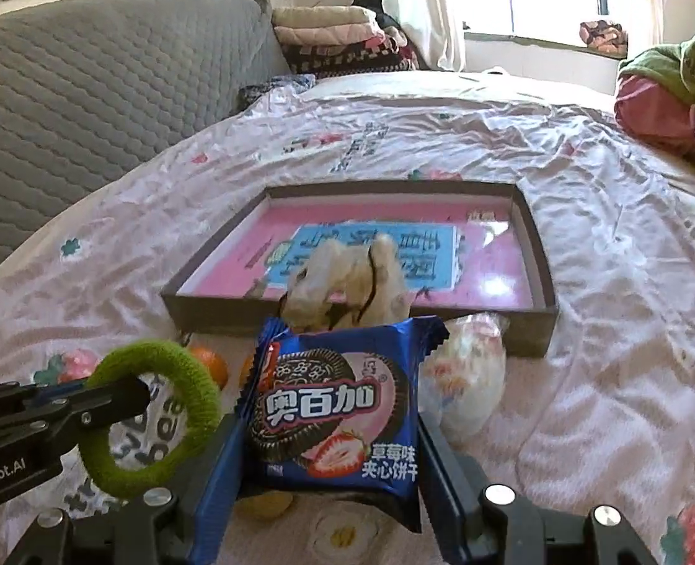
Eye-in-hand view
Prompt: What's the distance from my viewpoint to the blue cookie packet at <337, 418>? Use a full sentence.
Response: Measured from the camera, the blue cookie packet at <337, 418> is 0.102 m away.

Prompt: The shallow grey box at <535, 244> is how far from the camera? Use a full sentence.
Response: From the lens, the shallow grey box at <535, 244> is about 0.290 m away.

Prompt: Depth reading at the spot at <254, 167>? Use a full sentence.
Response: Looking through the camera, the spot at <254, 167> is about 0.599 m away.

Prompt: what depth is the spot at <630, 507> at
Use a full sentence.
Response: The spot at <630, 507> appears at a camera distance of 0.128 m.

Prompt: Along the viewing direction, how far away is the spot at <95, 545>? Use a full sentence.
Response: The estimated depth of the spot at <95, 545> from the camera is 0.051 m.

